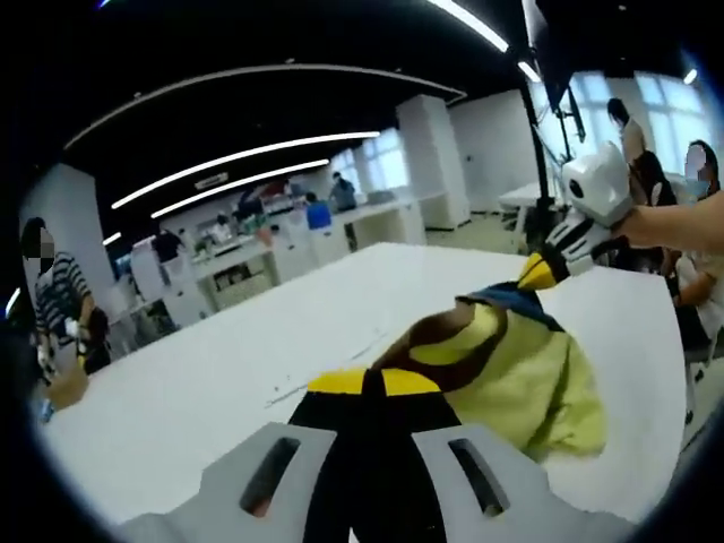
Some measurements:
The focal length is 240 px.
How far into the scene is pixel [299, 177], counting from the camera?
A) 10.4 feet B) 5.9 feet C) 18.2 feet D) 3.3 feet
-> C
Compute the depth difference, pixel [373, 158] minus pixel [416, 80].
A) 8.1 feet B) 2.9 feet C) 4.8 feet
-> A
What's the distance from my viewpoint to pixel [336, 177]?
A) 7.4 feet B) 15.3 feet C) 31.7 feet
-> B
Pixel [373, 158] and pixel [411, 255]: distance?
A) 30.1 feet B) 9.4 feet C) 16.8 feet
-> C
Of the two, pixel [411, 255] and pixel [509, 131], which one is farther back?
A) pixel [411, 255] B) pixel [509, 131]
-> B
